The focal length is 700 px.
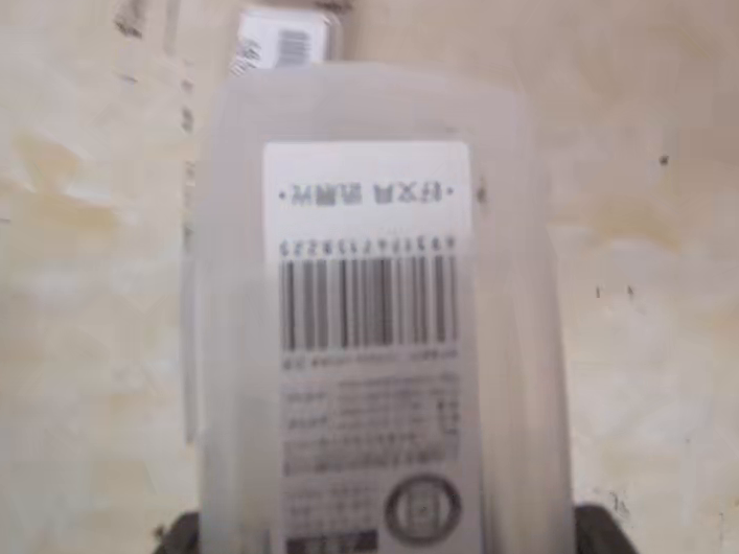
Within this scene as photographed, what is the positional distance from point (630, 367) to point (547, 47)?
0.112 meters

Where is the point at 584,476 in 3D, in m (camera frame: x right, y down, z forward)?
(0.071, 0.059, 0.238)

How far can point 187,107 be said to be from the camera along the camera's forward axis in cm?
25.8

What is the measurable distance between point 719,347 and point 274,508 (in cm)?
21.3

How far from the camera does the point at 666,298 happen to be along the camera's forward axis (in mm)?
244

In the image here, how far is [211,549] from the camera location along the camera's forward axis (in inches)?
2.94

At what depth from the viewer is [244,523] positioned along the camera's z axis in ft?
0.241

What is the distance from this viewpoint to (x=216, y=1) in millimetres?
263

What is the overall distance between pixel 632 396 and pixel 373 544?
0.621 feet

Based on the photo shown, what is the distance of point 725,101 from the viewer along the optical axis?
25.2 centimetres

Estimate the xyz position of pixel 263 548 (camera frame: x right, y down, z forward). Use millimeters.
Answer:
(-10, 24, 73)

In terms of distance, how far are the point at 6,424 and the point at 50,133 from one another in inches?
3.78

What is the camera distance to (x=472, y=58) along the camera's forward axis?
256mm

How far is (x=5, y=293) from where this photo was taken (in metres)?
0.251

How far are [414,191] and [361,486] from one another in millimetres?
28

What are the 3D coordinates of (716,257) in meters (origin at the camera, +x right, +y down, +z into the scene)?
(0.122, -0.007, 0.246)

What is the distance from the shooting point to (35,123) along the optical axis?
0.259 meters
